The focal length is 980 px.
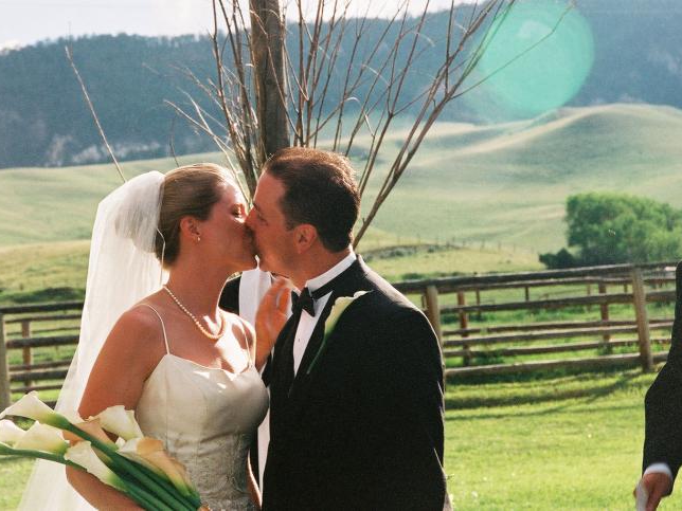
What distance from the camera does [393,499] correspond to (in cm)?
250

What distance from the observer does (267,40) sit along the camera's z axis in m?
4.07

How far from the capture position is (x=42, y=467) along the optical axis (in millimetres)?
3291

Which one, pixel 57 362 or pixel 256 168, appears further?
pixel 57 362

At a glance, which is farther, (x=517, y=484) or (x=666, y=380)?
(x=517, y=484)

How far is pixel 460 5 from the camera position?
403cm

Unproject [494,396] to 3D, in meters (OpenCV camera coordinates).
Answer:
(1.95, 1.79, 12.45)

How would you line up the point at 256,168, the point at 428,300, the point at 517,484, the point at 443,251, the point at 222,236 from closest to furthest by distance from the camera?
the point at 222,236
the point at 256,168
the point at 517,484
the point at 428,300
the point at 443,251

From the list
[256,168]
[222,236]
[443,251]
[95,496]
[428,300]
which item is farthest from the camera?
[443,251]

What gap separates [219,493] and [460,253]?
2282 inches

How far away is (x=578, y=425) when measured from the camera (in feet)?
34.6

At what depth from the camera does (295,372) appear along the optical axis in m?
2.75

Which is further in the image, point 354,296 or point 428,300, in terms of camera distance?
point 428,300

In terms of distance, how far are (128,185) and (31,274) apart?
5703 cm

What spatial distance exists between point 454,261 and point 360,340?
2183 inches

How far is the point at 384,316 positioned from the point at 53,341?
1105 cm

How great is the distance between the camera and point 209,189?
297 centimetres

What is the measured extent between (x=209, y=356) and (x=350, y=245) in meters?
0.58

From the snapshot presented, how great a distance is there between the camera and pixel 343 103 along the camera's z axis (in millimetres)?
3916

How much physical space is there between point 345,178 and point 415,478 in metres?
0.85

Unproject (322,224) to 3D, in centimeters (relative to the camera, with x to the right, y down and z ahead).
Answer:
(-5, -9, 275)

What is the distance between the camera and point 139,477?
2.28 m

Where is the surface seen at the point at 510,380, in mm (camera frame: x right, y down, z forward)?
(2380, 1750, 13700)
